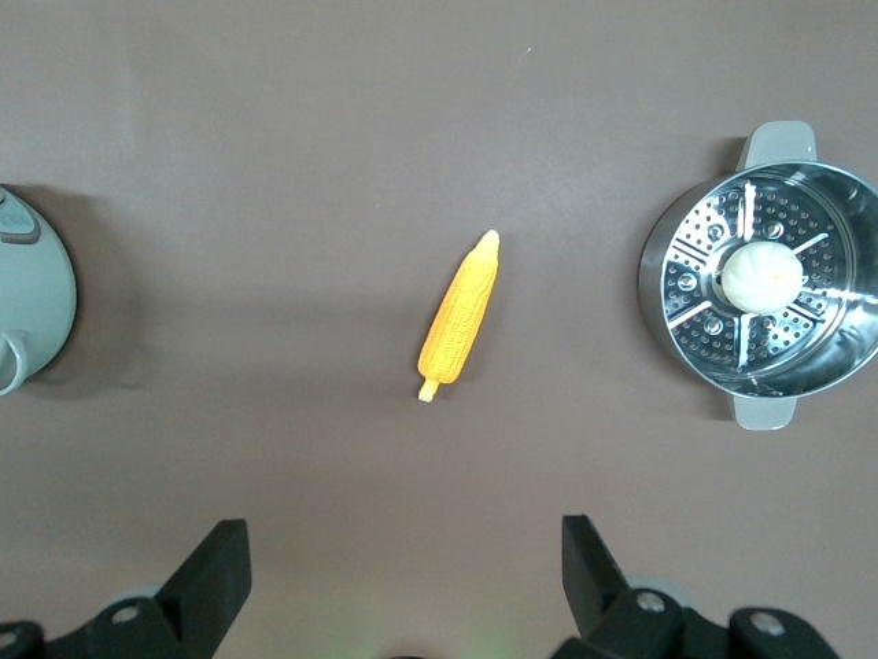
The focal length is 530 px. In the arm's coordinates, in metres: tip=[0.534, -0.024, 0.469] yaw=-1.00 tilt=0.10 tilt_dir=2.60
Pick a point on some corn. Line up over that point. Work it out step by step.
Corn: pixel (456, 323)
Spot straight below the gripper: (463, 323)
Offset right in the image ~ -0.008 m
Offset up in the image ~ 0.000 m
Image right, in the arm's axes = (cos(yaw), sin(yaw)) = (cos(-1.00), sin(-1.00)) = (0.540, -0.841)
Image up, in the arm's axes = (-sin(yaw), cos(yaw)) = (0.841, 0.540)
Move = offset right * image right + offset up * image up = -0.008 * (0.540, -0.841) + 0.000 * (0.841, 0.540) = (-0.004, 0.007) m
Goal = tip + move = (0.534, -0.024) + (-0.004, 0.007) = (0.530, -0.017) m
Distance to move = sqrt((-0.004)**2 + 0.007**2) = 0.008 m
Lined up before moving (within 0.02 m)? 0.008 < 0.02, so yes
